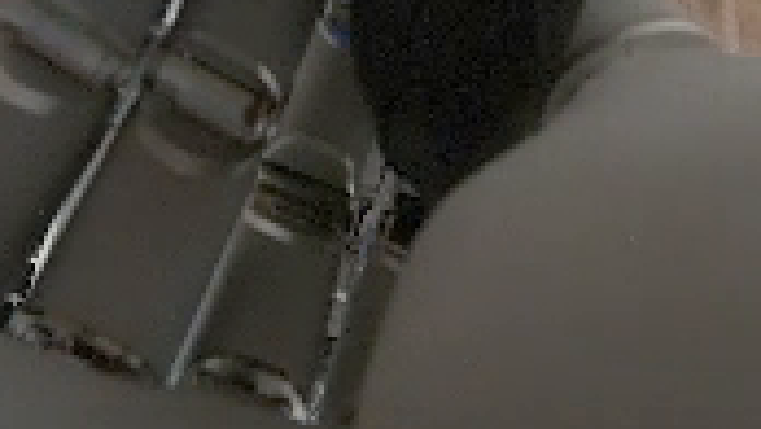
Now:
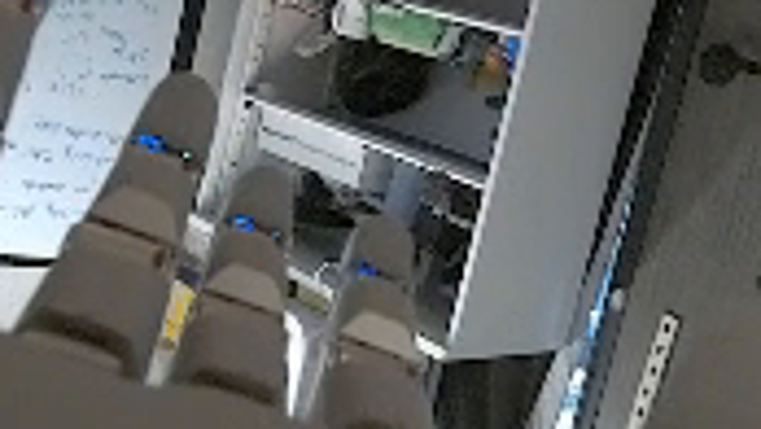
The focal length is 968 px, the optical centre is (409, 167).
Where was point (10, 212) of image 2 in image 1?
out of view
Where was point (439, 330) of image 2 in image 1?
out of view
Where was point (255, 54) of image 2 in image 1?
out of view
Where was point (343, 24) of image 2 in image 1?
out of view
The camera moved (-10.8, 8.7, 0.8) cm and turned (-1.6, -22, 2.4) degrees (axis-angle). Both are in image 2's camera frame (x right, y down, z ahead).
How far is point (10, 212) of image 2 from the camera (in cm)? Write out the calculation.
In image 1: out of view, so can't triangulate
Depth ~ 202.8 cm
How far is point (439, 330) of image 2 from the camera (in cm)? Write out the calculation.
In image 1: out of view, so can't triangulate
Depth ~ 193.5 cm
